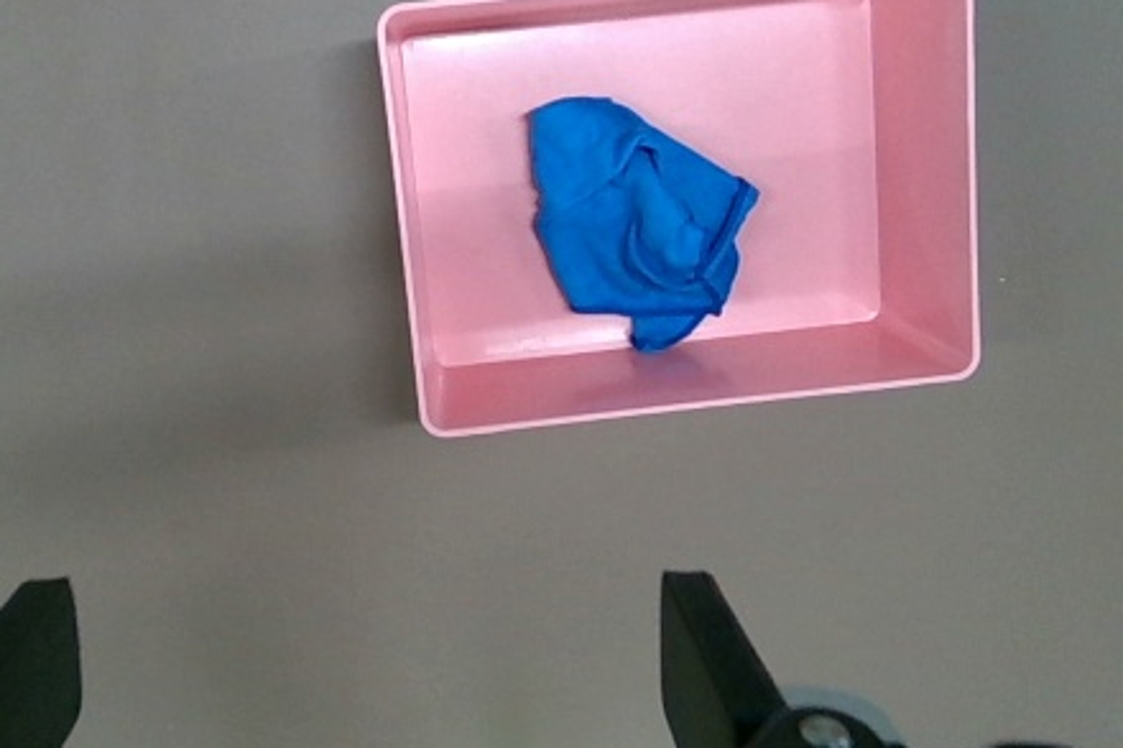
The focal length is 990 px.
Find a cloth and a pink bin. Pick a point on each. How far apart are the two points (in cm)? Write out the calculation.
Cloth: at (641, 218), depth ≈ 61.8 cm
Pink bin: at (818, 77), depth ≈ 62.4 cm
Difference in the image plane ≈ 14.4 cm
Depth difference = 62.4 − 61.8 = 0.6 cm
Distance = √(difference in the image plane² + depth difference²) = √(14.4² + 0.6²) = 14.4 cm
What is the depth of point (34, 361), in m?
0.643
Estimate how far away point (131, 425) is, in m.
0.650
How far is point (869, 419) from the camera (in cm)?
65.6
